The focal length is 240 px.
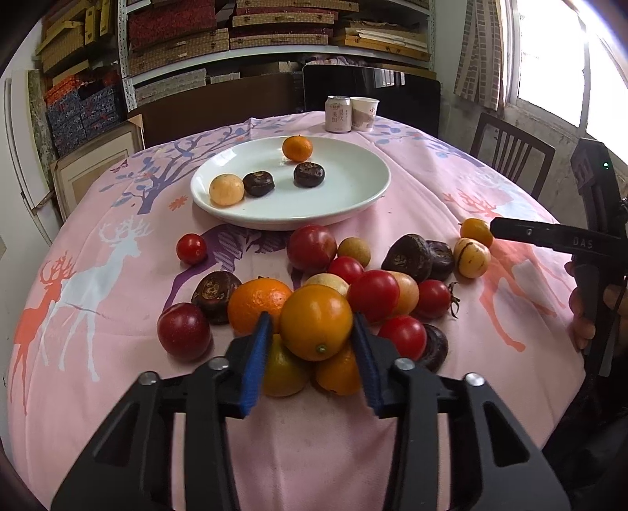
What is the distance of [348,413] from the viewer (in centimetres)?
12.1

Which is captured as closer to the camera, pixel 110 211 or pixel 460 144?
pixel 110 211

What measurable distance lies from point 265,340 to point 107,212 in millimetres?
392

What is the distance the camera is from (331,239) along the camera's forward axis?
0.20 m

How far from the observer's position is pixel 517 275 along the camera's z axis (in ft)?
0.61

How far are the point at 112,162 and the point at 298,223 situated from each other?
4.199 ft

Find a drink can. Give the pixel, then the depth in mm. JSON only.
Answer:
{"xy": [337, 114], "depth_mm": 493}

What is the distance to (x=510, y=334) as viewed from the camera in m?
0.14

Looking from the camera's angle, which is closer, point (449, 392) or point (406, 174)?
point (449, 392)

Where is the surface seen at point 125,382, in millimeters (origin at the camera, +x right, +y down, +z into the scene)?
(-138, 92, 122)

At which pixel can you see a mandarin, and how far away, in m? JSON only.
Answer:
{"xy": [296, 148], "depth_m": 0.337}

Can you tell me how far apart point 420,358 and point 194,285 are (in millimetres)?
188

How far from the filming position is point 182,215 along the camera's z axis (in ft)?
0.91

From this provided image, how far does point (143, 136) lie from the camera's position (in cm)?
90.6

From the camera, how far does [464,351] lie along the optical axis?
0.14 meters

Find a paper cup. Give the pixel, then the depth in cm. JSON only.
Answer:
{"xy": [364, 113], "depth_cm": 50.0}

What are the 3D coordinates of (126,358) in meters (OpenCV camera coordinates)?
(-0.146, 0.078, 0.137)

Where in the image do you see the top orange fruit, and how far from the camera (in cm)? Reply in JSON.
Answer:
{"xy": [316, 322], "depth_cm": 10.1}

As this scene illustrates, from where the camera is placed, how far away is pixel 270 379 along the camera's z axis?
116mm

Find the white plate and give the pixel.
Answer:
[353,196]

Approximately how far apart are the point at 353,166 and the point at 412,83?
1.36 meters

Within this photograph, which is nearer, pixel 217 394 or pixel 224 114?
pixel 217 394
